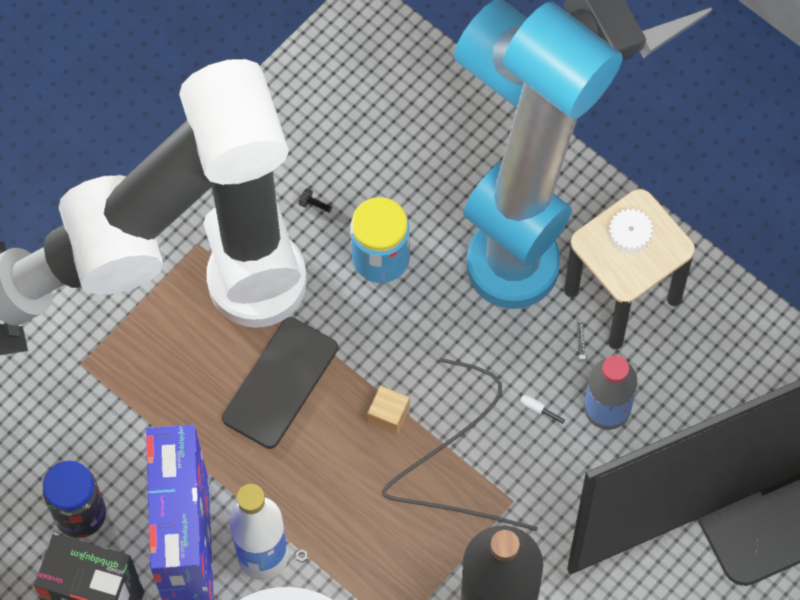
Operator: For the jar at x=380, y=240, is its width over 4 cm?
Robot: yes
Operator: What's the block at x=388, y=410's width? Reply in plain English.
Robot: About 4 cm, judging by the image.
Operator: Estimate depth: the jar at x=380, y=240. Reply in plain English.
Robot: Around 300 cm.
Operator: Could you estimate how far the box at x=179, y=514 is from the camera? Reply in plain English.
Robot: About 278 cm.
